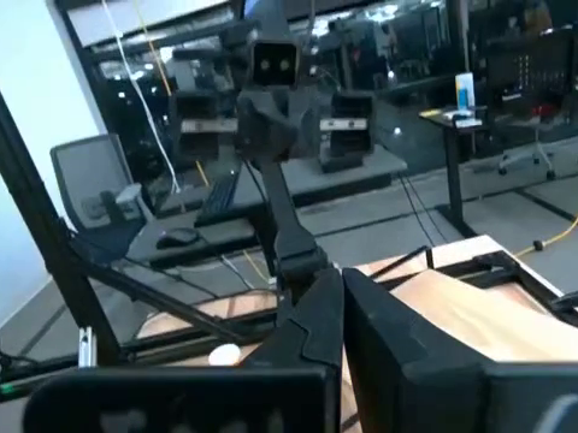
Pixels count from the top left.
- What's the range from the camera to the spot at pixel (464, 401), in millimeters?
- About 39 millimeters.
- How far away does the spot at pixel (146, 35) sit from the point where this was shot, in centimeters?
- I'd estimate 330.2 centimeters.
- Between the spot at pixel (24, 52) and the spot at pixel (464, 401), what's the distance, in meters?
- It comes to 3.599 meters.
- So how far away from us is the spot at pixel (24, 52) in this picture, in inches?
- 112.3 inches, roughly.
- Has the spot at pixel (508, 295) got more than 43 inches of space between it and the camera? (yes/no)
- no
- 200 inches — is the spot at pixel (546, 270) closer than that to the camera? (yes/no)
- yes
